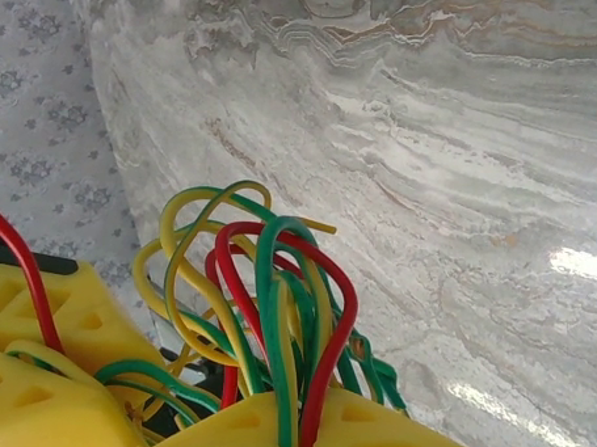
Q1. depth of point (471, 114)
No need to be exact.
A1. It's about 20 centimeters away.

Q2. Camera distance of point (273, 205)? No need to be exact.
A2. It's roughly 35 centimeters from the lens.

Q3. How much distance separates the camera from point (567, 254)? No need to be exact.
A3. 18 centimeters.

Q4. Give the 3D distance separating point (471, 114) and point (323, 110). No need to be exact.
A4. Close to 9 centimeters.

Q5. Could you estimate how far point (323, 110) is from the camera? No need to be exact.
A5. 27 centimeters.

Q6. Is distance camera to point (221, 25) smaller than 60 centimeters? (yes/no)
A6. Yes.

